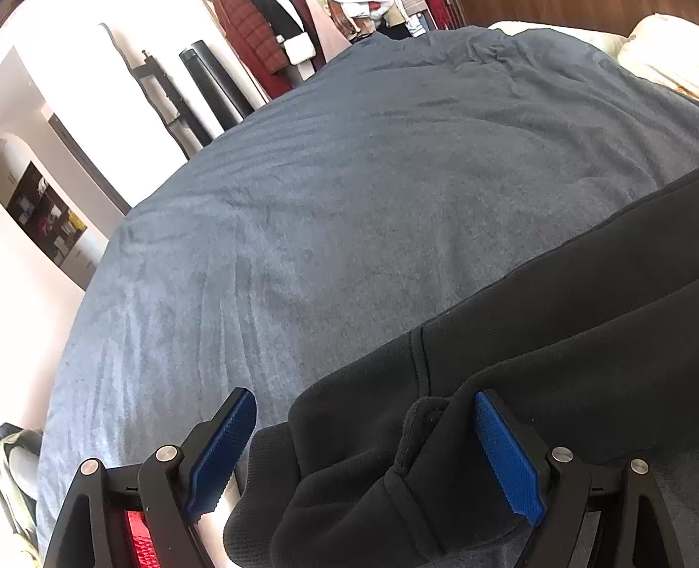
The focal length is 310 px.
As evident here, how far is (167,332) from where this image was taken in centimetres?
31.0

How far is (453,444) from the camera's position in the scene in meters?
0.095

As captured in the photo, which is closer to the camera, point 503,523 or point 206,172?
point 503,523

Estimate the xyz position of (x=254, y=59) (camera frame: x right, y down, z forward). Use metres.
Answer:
(-0.383, -0.899, 0.933)

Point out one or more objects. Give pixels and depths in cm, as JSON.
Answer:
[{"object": "blue-grey bed cover", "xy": [292, 211], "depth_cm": 34.7}, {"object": "dark pants", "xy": [540, 330], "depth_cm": 12.9}]

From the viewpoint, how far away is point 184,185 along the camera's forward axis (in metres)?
0.750

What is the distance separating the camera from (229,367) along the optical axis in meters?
0.230

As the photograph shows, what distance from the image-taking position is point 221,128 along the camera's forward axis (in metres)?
1.320

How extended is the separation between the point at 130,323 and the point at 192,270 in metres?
0.153

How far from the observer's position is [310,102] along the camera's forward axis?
0.708m

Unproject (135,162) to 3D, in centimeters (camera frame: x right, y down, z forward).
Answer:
(-118.5, -69.4, 129.3)

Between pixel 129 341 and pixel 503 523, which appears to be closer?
pixel 503 523

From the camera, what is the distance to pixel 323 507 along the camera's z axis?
0.340 feet

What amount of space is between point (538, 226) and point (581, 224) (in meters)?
0.036

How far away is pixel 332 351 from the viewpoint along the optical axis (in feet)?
0.653

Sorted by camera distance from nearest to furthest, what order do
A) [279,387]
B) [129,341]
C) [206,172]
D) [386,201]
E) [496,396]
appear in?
[496,396], [279,387], [386,201], [129,341], [206,172]

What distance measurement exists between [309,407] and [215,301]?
19.9 cm

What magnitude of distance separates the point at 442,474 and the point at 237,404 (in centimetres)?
7.7
